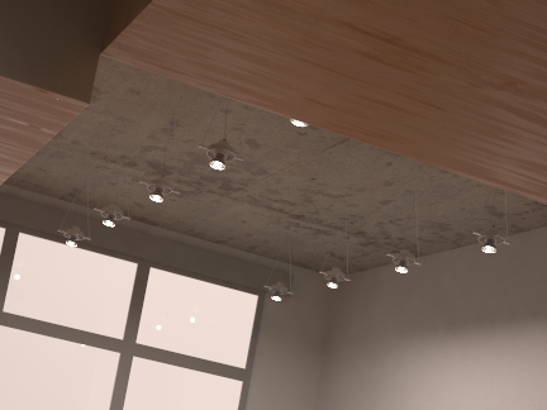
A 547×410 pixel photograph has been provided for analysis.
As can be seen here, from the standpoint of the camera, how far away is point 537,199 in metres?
4.45

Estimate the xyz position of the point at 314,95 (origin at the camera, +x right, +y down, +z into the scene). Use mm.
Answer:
(135, -358, 3815)

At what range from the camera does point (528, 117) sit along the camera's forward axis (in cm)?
369

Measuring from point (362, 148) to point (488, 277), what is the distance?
165 cm

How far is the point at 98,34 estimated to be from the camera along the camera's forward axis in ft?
12.4

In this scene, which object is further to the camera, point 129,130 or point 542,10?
point 129,130

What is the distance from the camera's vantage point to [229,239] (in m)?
8.51

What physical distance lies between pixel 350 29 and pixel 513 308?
13.0 feet

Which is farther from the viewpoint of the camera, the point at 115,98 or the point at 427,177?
the point at 427,177

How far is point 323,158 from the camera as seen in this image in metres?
6.33

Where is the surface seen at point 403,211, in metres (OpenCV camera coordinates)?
(0.80, 0.05, 7.05)

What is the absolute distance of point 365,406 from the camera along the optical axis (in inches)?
320

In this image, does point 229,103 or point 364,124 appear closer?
point 364,124

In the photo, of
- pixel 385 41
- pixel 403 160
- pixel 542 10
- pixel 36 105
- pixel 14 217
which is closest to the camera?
pixel 542 10

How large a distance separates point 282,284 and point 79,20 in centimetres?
441

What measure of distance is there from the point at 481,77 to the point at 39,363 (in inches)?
206

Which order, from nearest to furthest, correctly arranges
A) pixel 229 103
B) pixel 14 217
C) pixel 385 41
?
pixel 385 41, pixel 229 103, pixel 14 217

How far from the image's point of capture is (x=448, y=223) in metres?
7.12

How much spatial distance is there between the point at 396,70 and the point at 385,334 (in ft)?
16.0

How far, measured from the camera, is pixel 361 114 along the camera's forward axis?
3.91 meters

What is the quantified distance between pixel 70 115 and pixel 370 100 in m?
1.02

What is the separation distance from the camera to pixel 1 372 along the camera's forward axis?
7780 millimetres

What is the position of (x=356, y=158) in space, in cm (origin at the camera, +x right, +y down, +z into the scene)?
(45, -25, 624)
